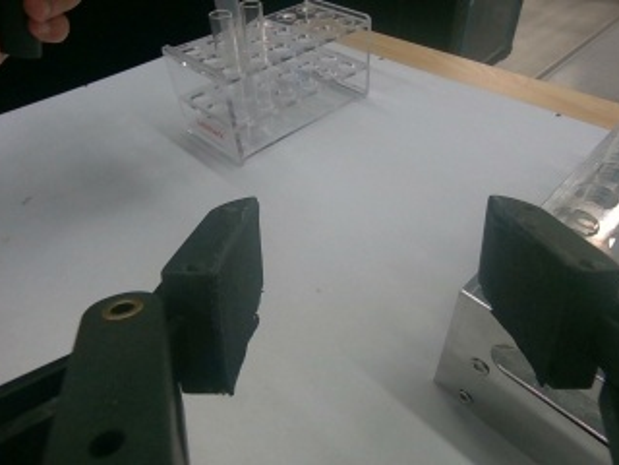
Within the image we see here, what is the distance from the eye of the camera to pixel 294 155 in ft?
1.126

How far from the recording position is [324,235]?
27.8 centimetres

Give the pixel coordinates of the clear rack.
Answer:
(262, 88)

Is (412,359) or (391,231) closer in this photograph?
(412,359)

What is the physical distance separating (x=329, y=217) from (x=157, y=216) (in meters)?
0.121

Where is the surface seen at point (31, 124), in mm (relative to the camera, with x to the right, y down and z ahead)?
(-255, -99, 406)

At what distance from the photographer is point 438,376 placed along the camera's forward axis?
0.641 ft

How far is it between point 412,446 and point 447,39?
1.528 metres

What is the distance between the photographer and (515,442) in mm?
176

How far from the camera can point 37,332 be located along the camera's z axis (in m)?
0.242

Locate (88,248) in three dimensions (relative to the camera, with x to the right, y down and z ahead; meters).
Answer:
(-0.144, 0.011, 0.285)

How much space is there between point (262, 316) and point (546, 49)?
2437 millimetres

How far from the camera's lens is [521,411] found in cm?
16.2

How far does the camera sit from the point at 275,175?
327mm

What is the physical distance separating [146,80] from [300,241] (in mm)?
301

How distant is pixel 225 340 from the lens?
77 millimetres

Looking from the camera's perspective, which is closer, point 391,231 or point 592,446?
point 592,446
